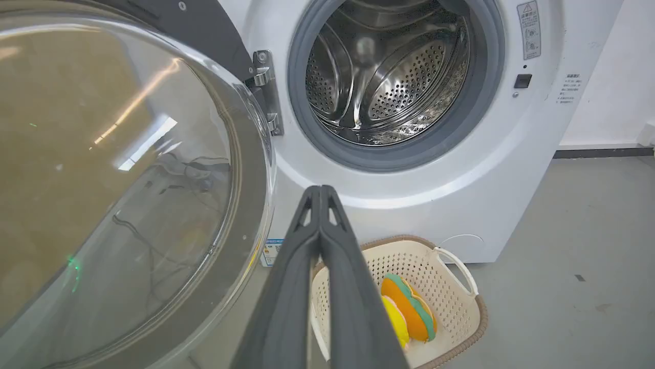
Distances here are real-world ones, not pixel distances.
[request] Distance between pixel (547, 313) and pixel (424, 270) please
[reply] approx. 30.7 centimeters
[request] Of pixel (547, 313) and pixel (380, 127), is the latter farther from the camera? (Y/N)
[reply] Y
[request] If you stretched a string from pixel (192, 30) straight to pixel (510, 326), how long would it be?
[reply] approx. 78.1 centimeters
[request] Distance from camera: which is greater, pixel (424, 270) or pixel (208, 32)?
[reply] pixel (424, 270)
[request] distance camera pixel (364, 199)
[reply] approx. 53.7 centimeters
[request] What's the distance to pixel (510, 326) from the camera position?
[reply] approx. 53.4 centimeters
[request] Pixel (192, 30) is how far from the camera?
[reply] approx. 24.4 centimeters
